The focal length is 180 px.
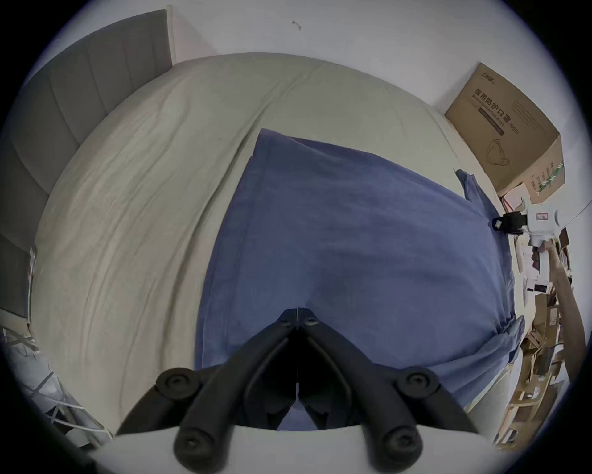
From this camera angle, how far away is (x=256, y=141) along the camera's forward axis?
0.659 ft

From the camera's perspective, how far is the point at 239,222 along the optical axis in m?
0.155

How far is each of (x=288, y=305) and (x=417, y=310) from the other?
0.454 feet

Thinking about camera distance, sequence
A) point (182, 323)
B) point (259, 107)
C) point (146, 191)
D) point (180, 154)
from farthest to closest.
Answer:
1. point (259, 107)
2. point (180, 154)
3. point (146, 191)
4. point (182, 323)

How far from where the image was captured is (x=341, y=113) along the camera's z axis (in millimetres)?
269

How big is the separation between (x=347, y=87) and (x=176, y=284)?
0.564 m

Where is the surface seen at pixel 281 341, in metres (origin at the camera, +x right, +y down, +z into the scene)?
(-0.007, 0.048, 0.073)

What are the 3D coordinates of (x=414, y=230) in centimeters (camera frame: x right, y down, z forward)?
(14.1, -0.8, 17.8)

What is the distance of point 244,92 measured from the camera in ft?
0.848

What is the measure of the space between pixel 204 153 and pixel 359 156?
20.0cm

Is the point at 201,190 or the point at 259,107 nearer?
the point at 201,190

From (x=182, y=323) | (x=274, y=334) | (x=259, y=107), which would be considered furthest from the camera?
(x=259, y=107)

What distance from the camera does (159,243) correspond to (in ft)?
0.441

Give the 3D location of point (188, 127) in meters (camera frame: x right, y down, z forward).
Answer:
(-0.165, -0.169, 0.200)

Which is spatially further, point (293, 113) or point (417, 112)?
point (417, 112)

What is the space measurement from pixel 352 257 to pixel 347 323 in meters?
0.062

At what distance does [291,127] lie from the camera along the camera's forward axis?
0.733ft

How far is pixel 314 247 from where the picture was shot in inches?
6.25

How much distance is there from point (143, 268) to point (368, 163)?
0.923ft

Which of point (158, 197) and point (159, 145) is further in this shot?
point (159, 145)

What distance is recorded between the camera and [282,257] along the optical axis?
15.1 cm

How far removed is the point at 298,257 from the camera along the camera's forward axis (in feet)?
0.503

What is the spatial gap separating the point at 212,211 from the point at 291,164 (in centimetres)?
10.2
